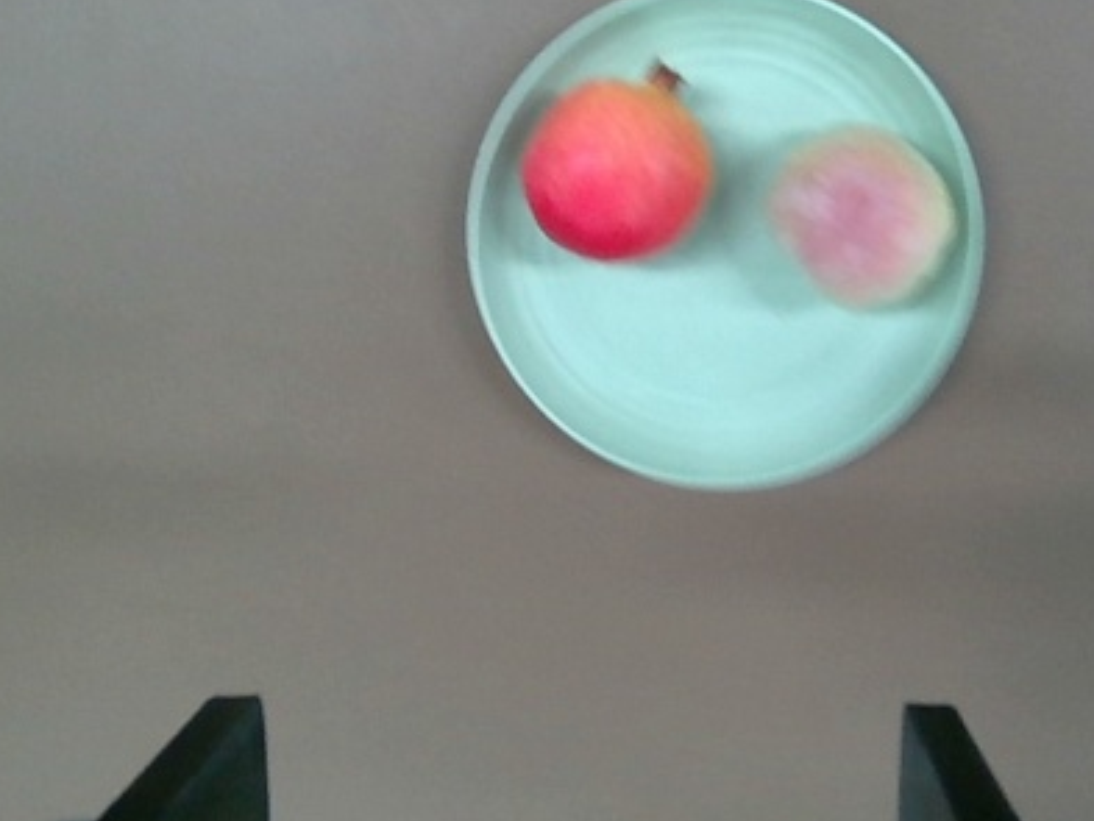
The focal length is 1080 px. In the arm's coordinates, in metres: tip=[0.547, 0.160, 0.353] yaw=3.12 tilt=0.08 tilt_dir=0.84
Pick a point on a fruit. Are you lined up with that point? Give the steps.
Fruit: pixel (616, 165)
Spot straight below the gripper: (671, 333)
Error right in the picture ≈ -0.019 m
Error up in the picture ≈ 0.079 m
Picture right, in the arm's axes = (cos(yaw), sin(yaw)) = (cos(3.12), sin(3.12)) = (-1.000, 0.022)
Picture up, in the arm's axes = (-sin(yaw), cos(yaw)) = (-0.022, -1.000)
Move = error right × picture right + error up × picture up = -0.019 × (-1.000, 0.022) + 0.079 × (-0.022, -1.000) = (0.017, -0.079) m
Goal = tip + move = (0.547, 0.160) + (0.017, -0.079) = (0.564, 0.081) m
Distance to move = √(0.017² + (-0.079)²) = 0.081 m
Lined up (within 0.02 m)? 0.081 ≥ 0.02, so no
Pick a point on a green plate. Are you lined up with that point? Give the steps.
Green plate: pixel (697, 365)
Spot straight below the gripper: (671, 333)
Error right in the picture ≈ 0.012 m
Error up in the picture ≈ -0.016 m
Picture right, in the arm's axes = (cos(yaw), sin(yaw)) = (cos(3.12), sin(3.12)) = (-1.000, 0.022)
Picture up, in the arm's axes = (-sin(yaw), cos(yaw)) = (-0.022, -1.000)
Move = error right × picture right + error up × picture up = 0.012 × (-1.000, 0.022) + (-0.016) × (-0.022, -1.000) = (-0.012, 0.016) m
Goal = tip + move = (0.547, 0.160) + (-0.012, 0.016) = (0.535, 0.176) m
Distance to move = √((-0.012)² + 0.016²) = 0.02000 m
Lined up (within 0.02 m)? 0.02000 ≥ 0.02, so no
